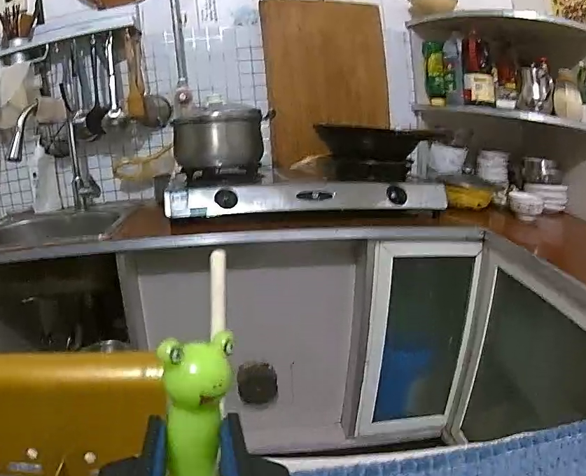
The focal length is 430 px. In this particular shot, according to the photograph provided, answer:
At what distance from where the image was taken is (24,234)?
3.408 feet

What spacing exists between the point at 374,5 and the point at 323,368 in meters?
1.243

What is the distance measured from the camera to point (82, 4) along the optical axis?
1.248 m

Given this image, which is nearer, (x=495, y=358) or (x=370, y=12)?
(x=495, y=358)

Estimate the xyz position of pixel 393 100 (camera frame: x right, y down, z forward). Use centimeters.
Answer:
(38.2, -50.6, 150.9)

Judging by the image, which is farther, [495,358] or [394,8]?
[394,8]

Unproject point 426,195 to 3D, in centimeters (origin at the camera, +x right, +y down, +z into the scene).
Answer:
(34.6, -11.6, 107.4)

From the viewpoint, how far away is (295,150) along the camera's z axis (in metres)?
1.464

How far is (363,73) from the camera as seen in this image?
1.444 meters

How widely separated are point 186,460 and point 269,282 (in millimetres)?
948

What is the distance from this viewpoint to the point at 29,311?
134.0cm

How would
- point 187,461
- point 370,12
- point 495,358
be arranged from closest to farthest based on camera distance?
point 187,461, point 495,358, point 370,12

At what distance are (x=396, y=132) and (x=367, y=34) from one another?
1.818 feet

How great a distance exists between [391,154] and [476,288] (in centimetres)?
41.3

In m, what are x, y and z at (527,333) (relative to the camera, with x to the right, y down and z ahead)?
(0.545, 0.184, 0.865)

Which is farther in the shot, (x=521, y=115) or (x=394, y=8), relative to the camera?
(x=394, y=8)

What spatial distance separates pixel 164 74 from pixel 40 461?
140.7 centimetres

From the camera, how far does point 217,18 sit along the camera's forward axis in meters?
1.347

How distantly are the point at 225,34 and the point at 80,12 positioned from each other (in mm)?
519

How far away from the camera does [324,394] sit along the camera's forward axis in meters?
1.190

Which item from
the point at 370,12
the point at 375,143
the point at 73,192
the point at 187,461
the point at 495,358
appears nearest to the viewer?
the point at 187,461

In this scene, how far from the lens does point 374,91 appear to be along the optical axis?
1.465 meters

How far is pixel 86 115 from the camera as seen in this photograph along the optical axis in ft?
4.079
